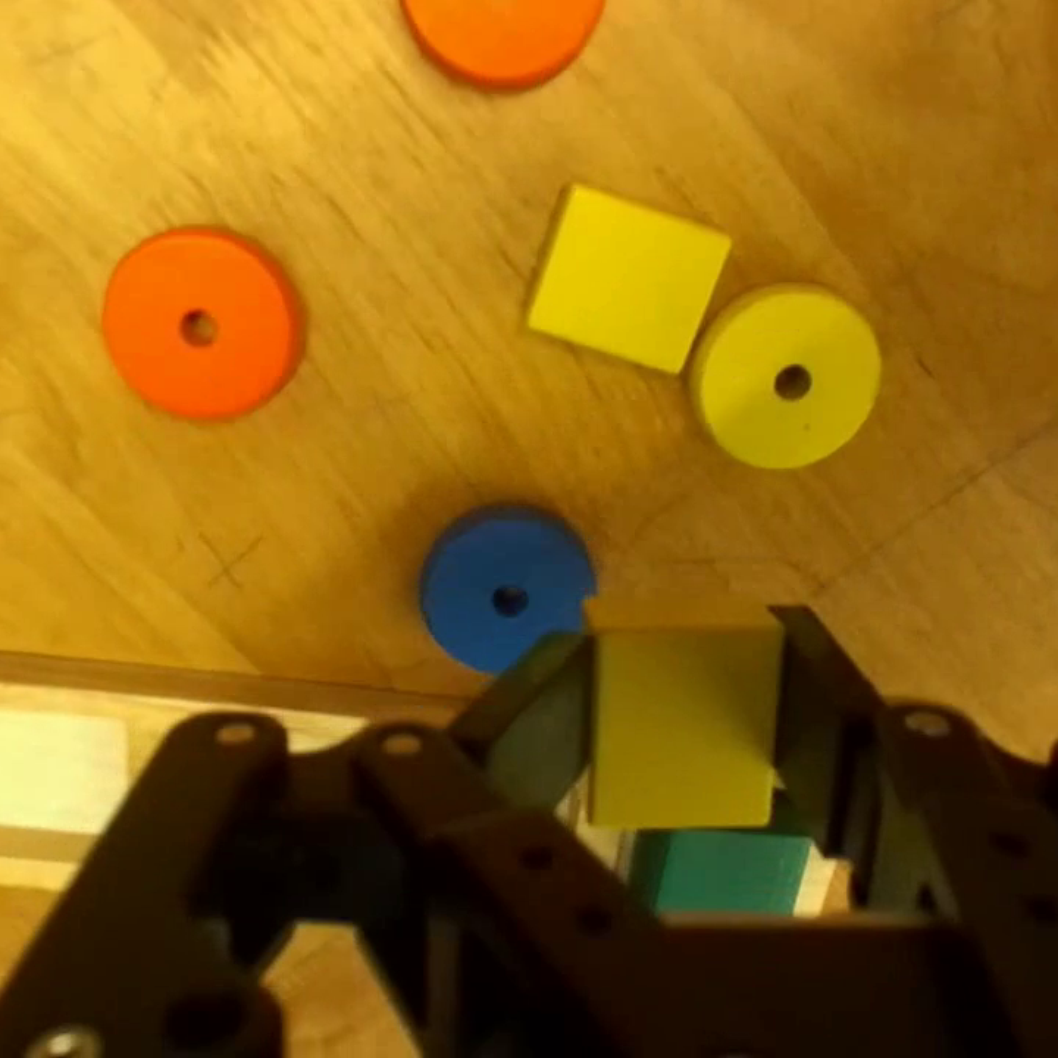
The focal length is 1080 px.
Distance from camera: which is greater, the yellow cube at (682, 681) or the yellow block at (637, 262)?

the yellow block

Can I get the width of the yellow block at (637, 262)?

3.3 centimeters

